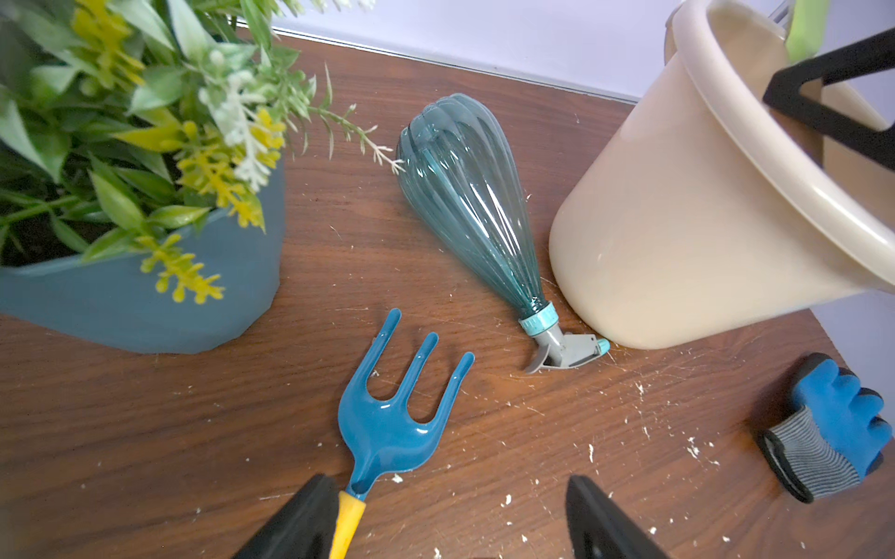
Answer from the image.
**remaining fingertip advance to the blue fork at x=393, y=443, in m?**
About 0.081 meters

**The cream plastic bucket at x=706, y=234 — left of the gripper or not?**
No

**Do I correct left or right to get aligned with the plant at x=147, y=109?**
Left

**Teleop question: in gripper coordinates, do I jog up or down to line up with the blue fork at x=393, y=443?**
Down

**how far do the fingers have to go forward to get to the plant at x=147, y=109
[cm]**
About 2.7 centimeters

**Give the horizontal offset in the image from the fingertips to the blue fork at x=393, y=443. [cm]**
3.5 centimeters to the left

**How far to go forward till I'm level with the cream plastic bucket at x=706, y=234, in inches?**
About 4.5 inches

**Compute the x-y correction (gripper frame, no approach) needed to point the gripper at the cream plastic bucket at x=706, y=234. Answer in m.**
0.150 meters to the right; 0.039 meters up

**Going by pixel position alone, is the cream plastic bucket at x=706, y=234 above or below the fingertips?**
Above

